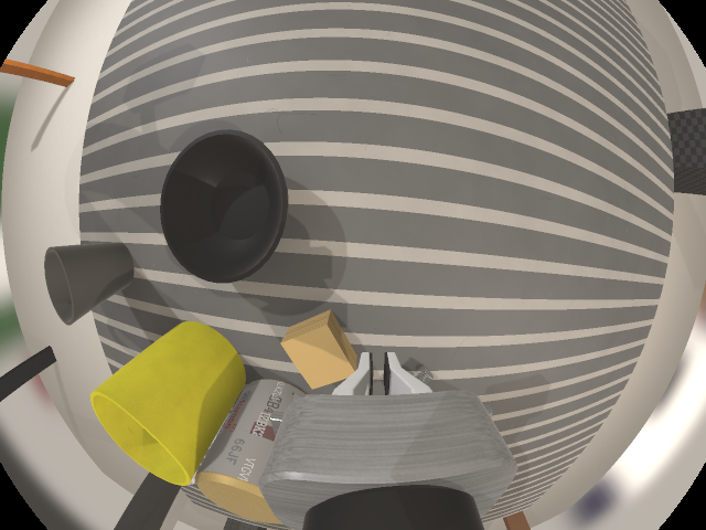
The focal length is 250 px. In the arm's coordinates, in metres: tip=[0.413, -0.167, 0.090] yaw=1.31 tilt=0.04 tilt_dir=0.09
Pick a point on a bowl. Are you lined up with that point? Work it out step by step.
Bowl: at (224, 205)
Spot straight below the gripper: (374, 338)
Offset right in the picture ≈ -0.109 m
Offset up in the picture ≈ 0.105 m
Picture right, in the arm's axes = (cos(yaw), sin(yaw)) = (cos(1.31), sin(1.31)) = (0.258, 0.966)
Picture up, in the arm's axes = (-sin(yaw), cos(yaw)) = (-0.966, 0.258)
Move = offset right × picture right + offset up × picture up = -0.109 × (0.258, 0.966) + 0.105 × (-0.966, 0.258) = (-0.130, -0.078) m
New position = tip + move = (0.413, -0.167) + (-0.130, -0.078) = (0.283, -0.245) m
Distance to move = √((-0.130)² + (-0.078)²) = 0.152 m
Lined up (within 0.02 m)? 0.152 ≥ 0.02, so no
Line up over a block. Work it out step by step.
Block: at (320, 350)
Spot straight below the gripper: (374, 338)
Offset right in the picture ≈ -0.038 m
Offset up in the picture ≈ 0.005 m, after correcting for the viewing angle (in raw pixels, the point is below the landing spot)
Picture right, in the arm's axes = (cos(yaw), sin(yaw)) = (cos(1.31), sin(1.31)) = (0.258, 0.966)
Picture up, in the arm's axes = (-sin(yaw), cos(yaw)) = (-0.966, 0.258)
Move = offset right × picture right + offset up × picture up = -0.038 × (0.258, 0.966) + 0.005 × (-0.966, 0.258) = (-0.015, -0.035) m
New position = tip + move = (0.413, -0.167) + (-0.015, -0.035) = (0.398, -0.202) m
Distance to move = √((-0.015)² + (-0.035)²) = 0.038 m
Lined up before moving (within 0.02 m)? 0.038 ≥ 0.02, so no
